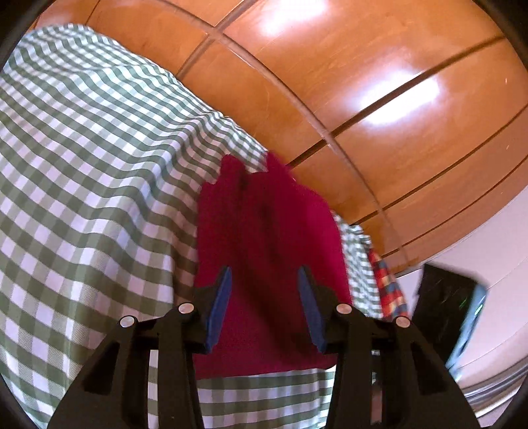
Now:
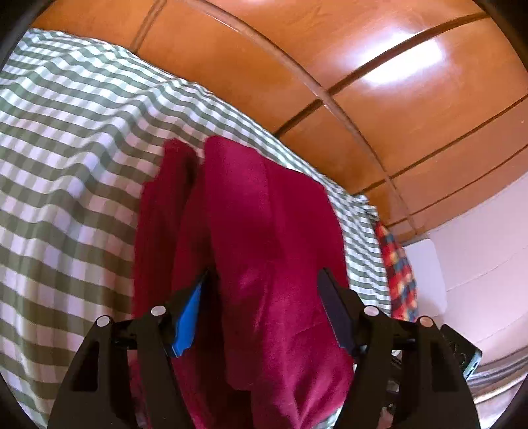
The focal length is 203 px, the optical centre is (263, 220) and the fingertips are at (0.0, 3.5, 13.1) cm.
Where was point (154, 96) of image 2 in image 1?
[203, 122]
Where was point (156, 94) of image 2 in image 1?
[205, 120]
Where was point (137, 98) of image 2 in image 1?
[192, 122]
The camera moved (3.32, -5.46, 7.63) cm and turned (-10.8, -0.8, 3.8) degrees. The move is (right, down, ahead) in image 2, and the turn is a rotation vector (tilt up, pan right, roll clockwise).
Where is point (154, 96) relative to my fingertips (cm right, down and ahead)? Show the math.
Same point in image 1: (203, 122)
Lens distortion: too large to triangulate
Depth ≈ 20.5 cm
Right of the camera ≈ -14.5 cm
Down from the camera ≈ -16.6 cm
Offset = (right, down, depth) − fingertips = (-14.5, -16.6, 20.5) − (0.0, 3.5, 13.1) = (-14.5, -20.1, 7.4) cm
Between the fingers? no
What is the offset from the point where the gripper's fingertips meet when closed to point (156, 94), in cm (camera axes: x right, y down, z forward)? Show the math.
Same point in image 1: (205, 120)
Lens distortion: too large to triangulate
Depth ≈ 21.0 cm
Right of the camera ≈ -14.5 cm
Down from the camera ≈ -17.3 cm
Offset = (right, down, depth) − fingertips = (-14.5, -17.3, 21.0) − (0.0, 3.5, 13.1) = (-14.5, -20.8, 7.9) cm
Between the fingers? no
